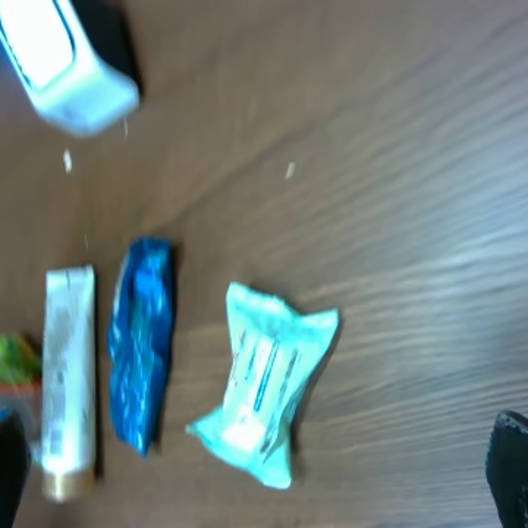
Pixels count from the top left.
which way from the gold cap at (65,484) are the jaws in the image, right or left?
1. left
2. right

2.

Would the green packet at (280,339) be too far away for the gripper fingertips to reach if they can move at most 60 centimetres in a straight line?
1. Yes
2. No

2.

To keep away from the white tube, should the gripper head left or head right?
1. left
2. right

2.

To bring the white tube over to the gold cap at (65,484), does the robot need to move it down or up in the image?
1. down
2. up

1.

